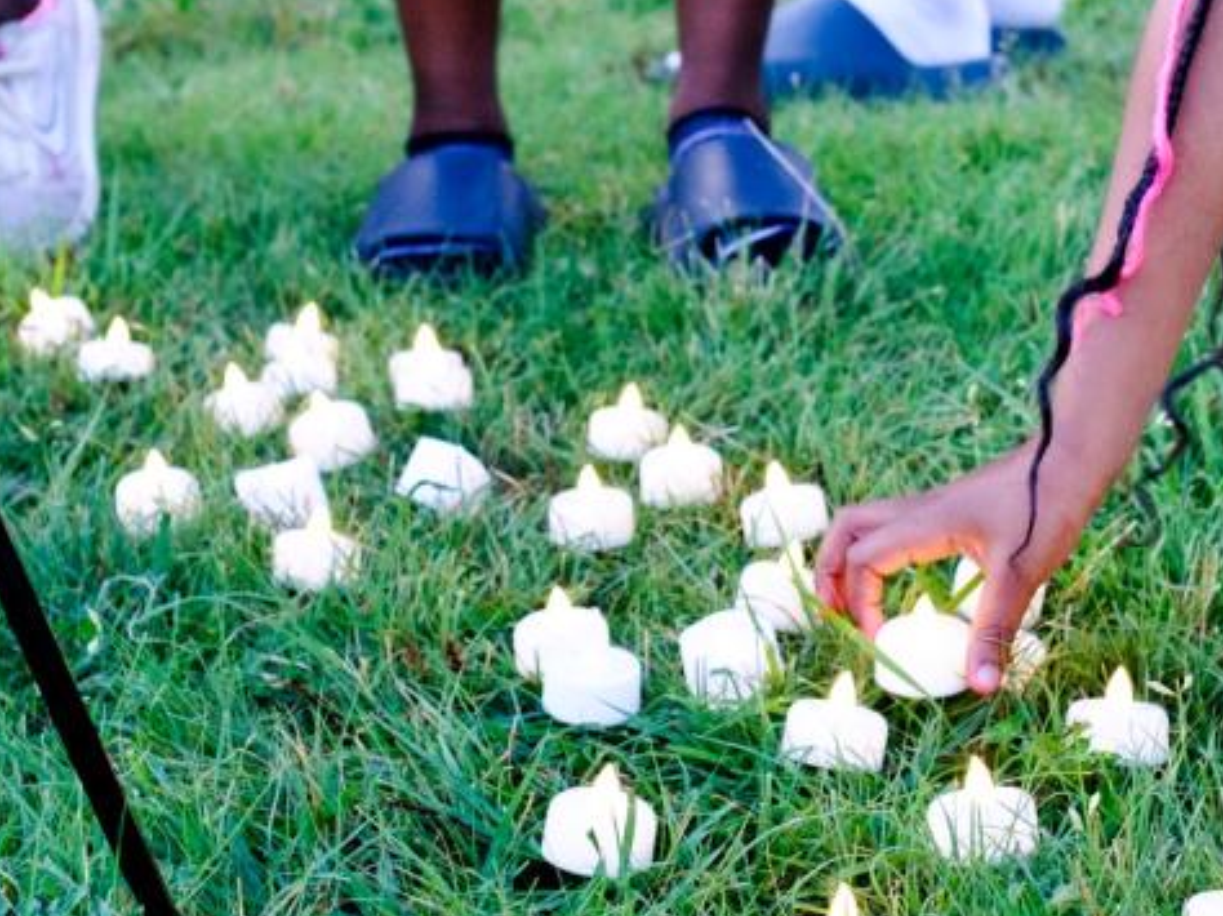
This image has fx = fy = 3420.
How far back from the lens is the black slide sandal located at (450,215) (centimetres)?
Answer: 184.8 centimetres
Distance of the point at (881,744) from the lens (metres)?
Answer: 1.353 metres
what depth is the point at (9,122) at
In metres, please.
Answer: 1.924 metres
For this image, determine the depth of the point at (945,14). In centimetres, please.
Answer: 229.7 centimetres
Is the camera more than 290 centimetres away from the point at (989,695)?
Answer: No
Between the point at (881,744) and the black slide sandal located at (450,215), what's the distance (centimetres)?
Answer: 59.6 centimetres
